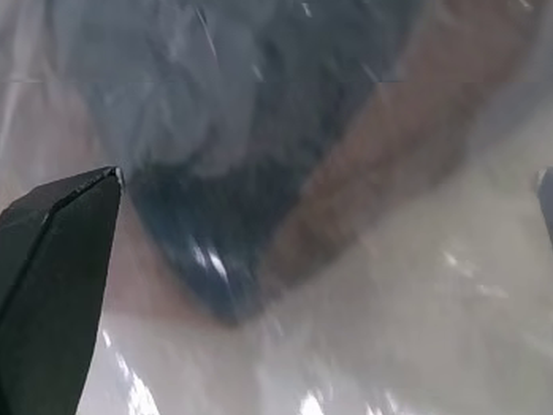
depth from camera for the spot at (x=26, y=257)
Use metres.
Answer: approx. 0.072 m
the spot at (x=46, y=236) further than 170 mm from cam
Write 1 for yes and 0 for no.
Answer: 0
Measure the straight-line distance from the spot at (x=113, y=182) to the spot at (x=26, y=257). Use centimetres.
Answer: approx. 3.0 cm
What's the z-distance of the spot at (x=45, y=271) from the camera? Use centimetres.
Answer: approx. 7.3 cm
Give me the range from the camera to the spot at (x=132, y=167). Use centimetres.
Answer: approx. 11.1 cm
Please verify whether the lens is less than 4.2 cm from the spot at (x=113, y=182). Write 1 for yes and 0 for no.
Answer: 0
